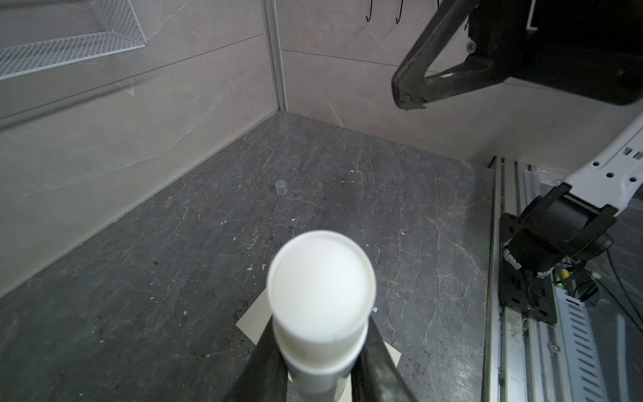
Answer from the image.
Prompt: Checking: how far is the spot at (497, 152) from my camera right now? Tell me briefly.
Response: The distance between the lens and the spot at (497, 152) is 61.0cm.

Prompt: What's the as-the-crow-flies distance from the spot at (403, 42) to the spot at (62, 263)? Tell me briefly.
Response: A straight line from the spot at (403, 42) to the spot at (62, 263) would be 86.3cm long.

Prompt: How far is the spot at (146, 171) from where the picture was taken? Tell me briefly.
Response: The spot at (146, 171) appears at a camera distance of 54.2cm.

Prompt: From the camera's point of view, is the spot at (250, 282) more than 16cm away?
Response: Yes

